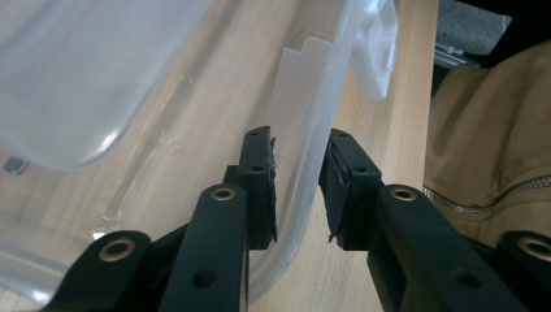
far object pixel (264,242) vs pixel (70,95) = pixel (70,95)
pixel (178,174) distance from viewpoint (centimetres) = 17.7
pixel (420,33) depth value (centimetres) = 26.5
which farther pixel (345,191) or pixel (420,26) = pixel (420,26)
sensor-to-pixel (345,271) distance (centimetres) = 16.9
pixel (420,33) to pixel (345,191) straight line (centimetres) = 25.2
